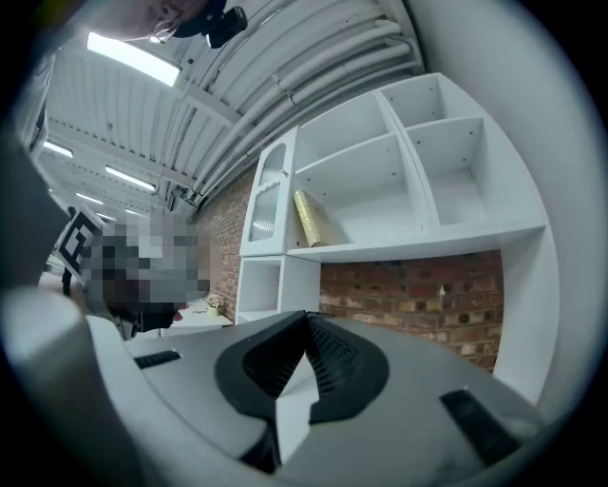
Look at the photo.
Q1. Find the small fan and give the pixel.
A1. This photo doesn't show any small fan.

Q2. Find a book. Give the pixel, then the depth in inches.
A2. 312,220, 17 in

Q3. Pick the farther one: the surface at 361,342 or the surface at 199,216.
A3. The farther one is the surface at 199,216.

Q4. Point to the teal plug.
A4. I can't find the teal plug in this picture.

